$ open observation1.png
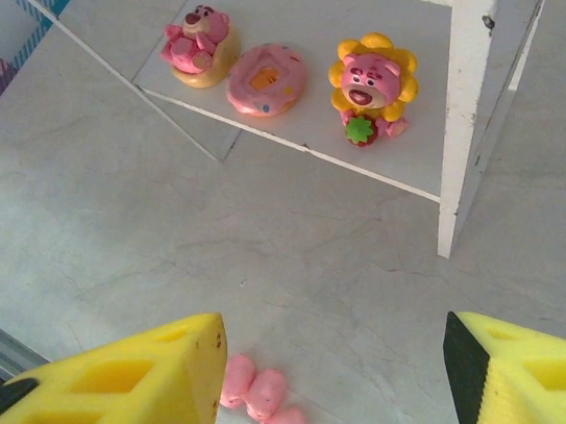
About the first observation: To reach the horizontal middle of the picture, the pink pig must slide right.
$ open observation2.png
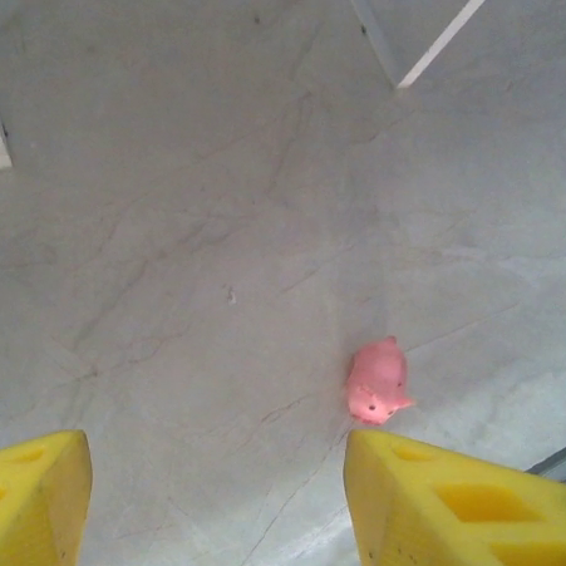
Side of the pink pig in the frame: right.
